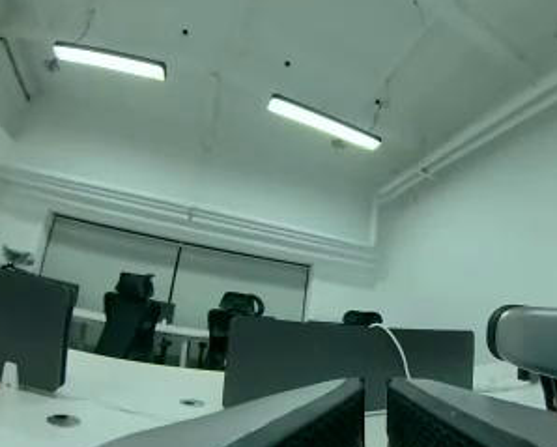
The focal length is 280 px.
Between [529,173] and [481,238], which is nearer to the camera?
[529,173]

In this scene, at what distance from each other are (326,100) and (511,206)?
2280 millimetres

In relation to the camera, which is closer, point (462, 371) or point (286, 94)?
point (462, 371)

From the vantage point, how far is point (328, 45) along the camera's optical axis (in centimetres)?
245.5

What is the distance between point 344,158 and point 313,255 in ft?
4.72

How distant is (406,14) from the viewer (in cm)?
191.9

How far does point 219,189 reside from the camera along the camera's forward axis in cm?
373.1

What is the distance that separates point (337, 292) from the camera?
3.71 meters

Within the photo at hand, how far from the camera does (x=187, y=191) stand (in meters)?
3.64

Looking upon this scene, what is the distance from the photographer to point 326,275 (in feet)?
12.35

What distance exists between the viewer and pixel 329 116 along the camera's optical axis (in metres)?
2.57

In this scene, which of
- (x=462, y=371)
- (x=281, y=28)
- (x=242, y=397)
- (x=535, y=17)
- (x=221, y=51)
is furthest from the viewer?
(x=221, y=51)

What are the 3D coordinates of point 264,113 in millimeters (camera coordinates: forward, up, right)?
(3420, 1326, -207)

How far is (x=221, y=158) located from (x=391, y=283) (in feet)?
9.17

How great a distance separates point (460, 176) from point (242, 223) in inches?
101.49

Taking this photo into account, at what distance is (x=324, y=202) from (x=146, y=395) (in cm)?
353.0

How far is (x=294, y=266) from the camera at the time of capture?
4016mm

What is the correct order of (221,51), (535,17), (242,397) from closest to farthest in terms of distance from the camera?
(242,397)
(535,17)
(221,51)

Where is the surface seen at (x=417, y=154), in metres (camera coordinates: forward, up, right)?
(3.362, 0.958, 1.782)

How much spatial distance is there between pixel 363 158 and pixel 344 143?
0.91m

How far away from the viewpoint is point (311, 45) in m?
2.51

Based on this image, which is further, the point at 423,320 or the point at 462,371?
the point at 423,320

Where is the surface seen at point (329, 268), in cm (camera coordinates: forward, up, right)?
(380.6, -61.7, 68.6)
